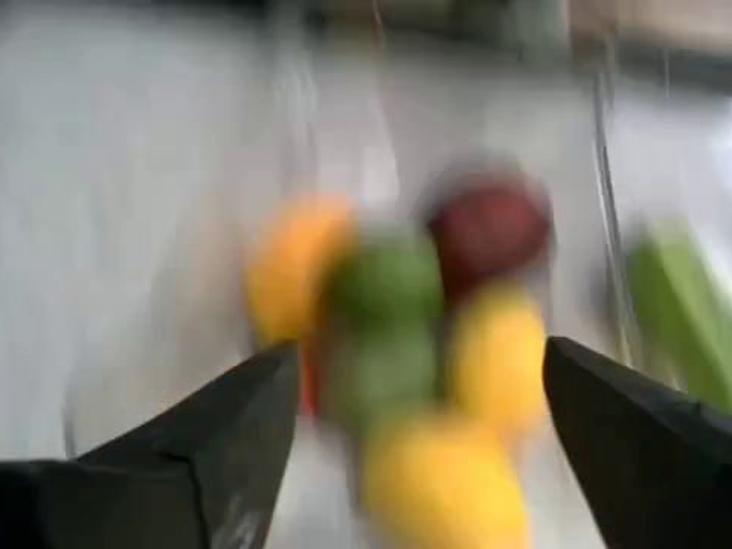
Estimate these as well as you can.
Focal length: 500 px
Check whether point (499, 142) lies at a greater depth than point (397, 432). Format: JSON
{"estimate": true}
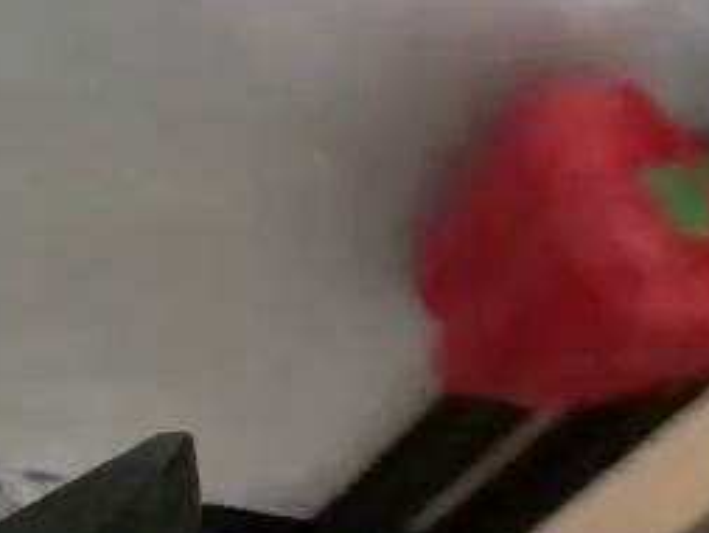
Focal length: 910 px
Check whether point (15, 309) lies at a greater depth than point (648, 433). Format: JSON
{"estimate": false}
